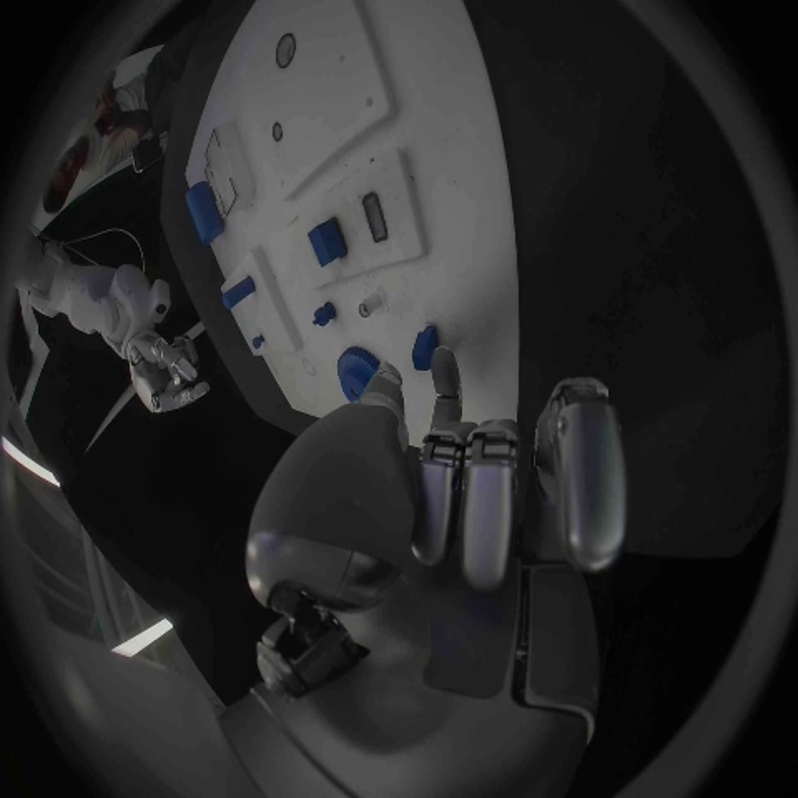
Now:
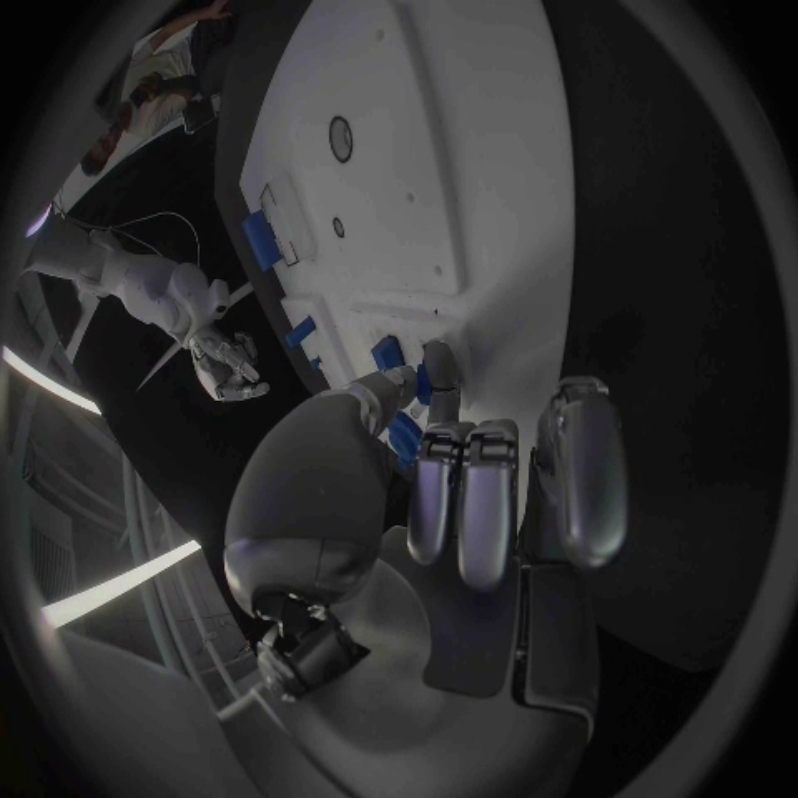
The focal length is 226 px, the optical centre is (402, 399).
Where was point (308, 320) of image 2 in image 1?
[247, 280]
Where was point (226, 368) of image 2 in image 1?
[164, 372]
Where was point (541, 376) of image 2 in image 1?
[488, 162]
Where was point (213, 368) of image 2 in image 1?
[150, 373]
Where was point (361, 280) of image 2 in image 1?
[298, 174]
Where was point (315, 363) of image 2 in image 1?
[255, 343]
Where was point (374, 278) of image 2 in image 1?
[311, 160]
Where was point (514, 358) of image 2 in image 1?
[457, 159]
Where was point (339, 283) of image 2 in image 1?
[278, 210]
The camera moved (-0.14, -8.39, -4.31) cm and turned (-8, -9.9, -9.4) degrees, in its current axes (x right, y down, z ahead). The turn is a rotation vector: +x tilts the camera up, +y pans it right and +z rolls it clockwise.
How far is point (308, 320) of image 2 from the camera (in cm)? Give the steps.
Same point in image 1: (247, 280)
Lens distortion: too large to triangulate
Estimated depth ≈ 25.5 cm
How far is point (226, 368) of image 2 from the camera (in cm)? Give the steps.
Same point in image 1: (164, 372)
Lens distortion: too large to triangulate
Estimated depth ≈ 32.3 cm
